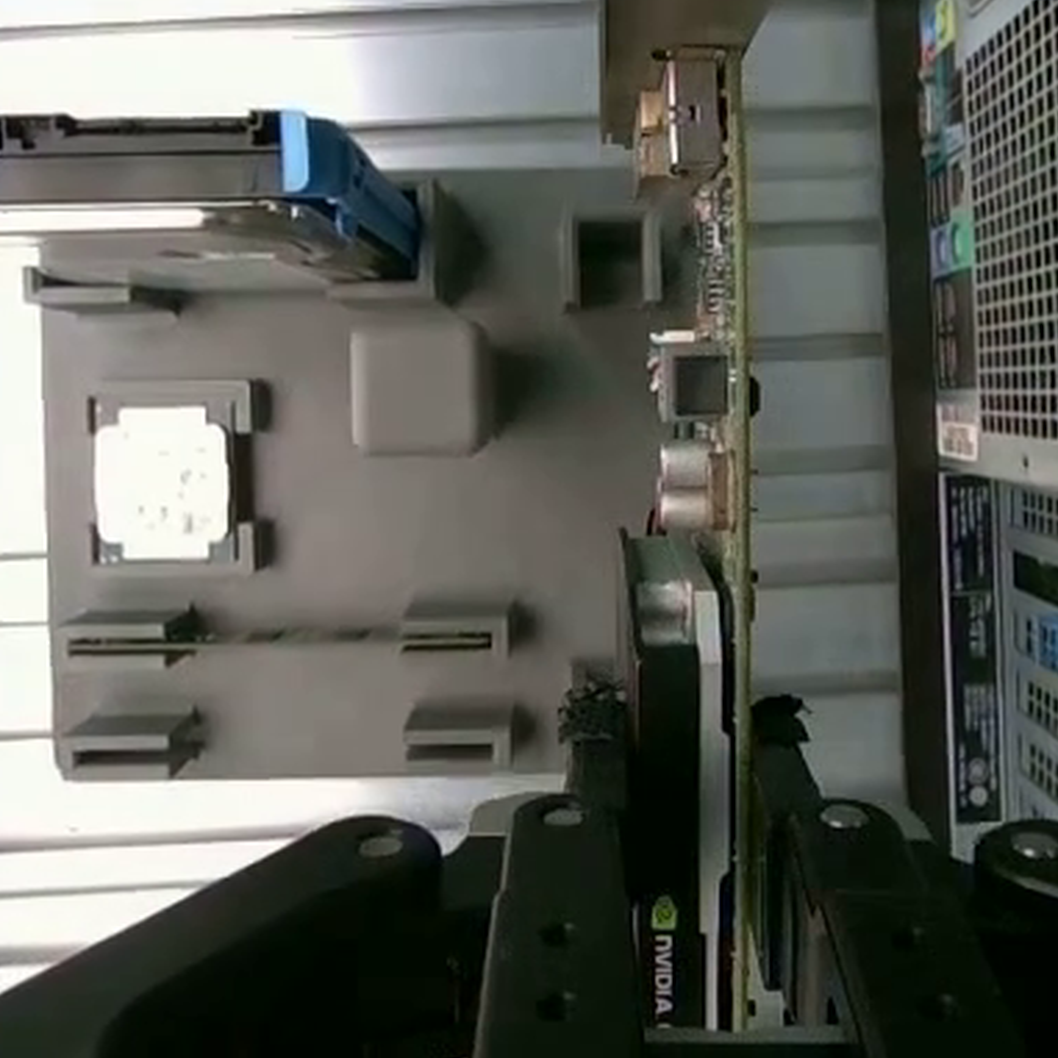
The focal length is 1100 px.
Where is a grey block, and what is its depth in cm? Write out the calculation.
Position in the image: (417, 370)
Edge pixels: (351, 383), (490, 383)
Span in the image = 490 - 351 = 139 px
Actual span: about 3.0 cm
Distance from the camera = focal length * actual span / span in the image = 1100 * 3.0 / 139 = 23.7 cm
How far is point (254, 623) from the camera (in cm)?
37.3
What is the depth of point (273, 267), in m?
0.343
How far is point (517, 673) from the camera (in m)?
0.377
